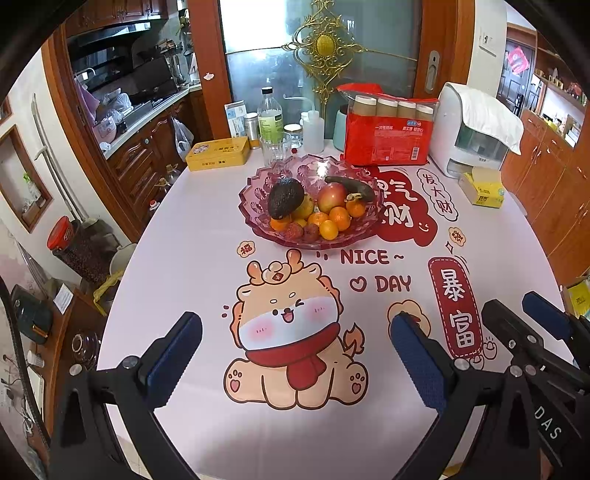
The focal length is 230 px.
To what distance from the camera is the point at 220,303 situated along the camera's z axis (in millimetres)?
359

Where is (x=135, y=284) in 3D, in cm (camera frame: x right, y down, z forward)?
(-32.6, 7.1, 38.3)

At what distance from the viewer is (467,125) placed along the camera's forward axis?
38.1cm

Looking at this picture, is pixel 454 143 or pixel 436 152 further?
pixel 436 152

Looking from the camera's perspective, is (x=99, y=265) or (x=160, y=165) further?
(x=160, y=165)

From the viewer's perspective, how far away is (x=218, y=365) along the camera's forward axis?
297 mm

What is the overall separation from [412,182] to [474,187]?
195 millimetres

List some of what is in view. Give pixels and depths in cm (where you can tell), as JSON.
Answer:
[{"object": "pebbly dark avocado", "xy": [285, 196], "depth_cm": 35.1}, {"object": "faceted pink glass fruit bowl", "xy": [254, 207]}, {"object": "smooth red apple", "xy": [332, 196], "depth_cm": 41.8}]

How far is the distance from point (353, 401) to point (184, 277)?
1.171 feet

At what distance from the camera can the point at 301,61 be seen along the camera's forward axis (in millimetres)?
513

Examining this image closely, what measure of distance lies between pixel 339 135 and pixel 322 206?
0.317 metres

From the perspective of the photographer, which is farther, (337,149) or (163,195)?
(163,195)

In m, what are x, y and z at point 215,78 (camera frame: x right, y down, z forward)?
(-0.243, -0.537, 0.530)

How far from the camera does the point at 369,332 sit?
1.050 feet

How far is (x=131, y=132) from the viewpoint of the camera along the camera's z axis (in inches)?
40.18

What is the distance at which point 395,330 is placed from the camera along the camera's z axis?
0.339 ft

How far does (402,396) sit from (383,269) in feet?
0.732

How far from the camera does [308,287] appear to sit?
373 mm
